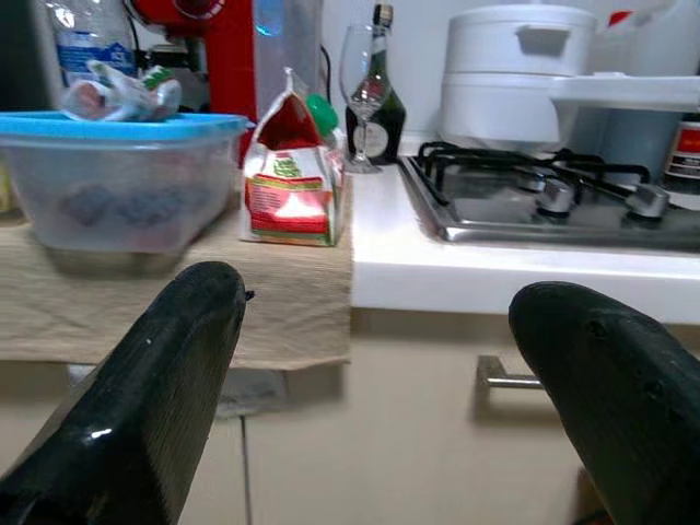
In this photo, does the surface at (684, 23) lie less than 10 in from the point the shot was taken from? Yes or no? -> No
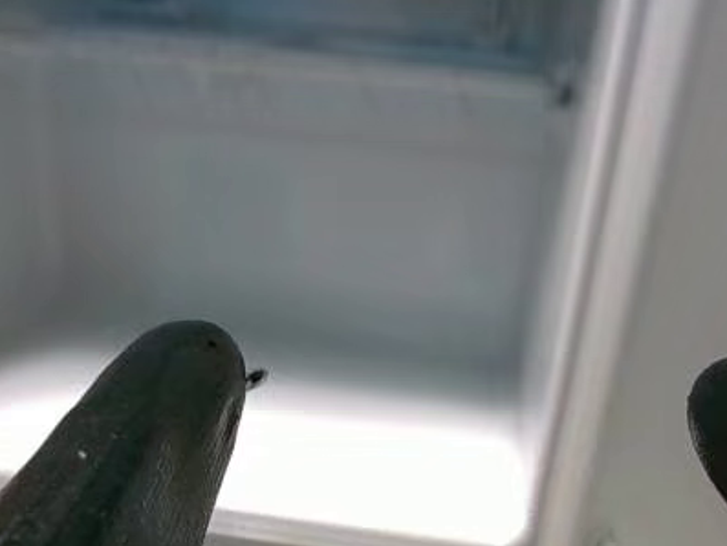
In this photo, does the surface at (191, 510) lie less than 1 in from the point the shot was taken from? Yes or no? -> No
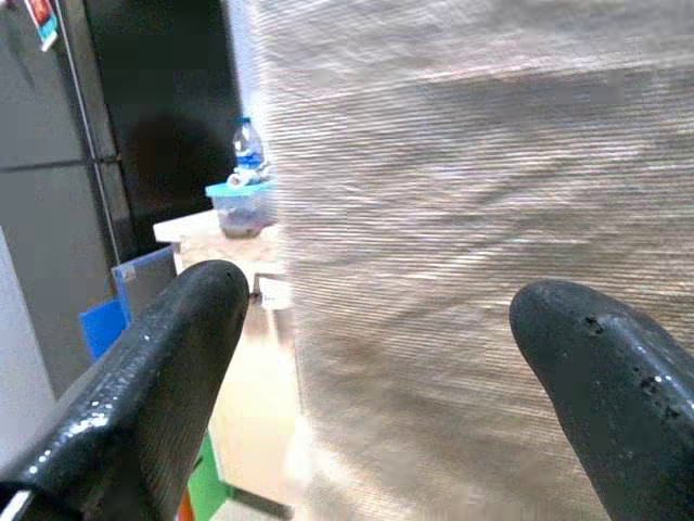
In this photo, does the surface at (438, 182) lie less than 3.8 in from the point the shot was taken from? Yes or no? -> No
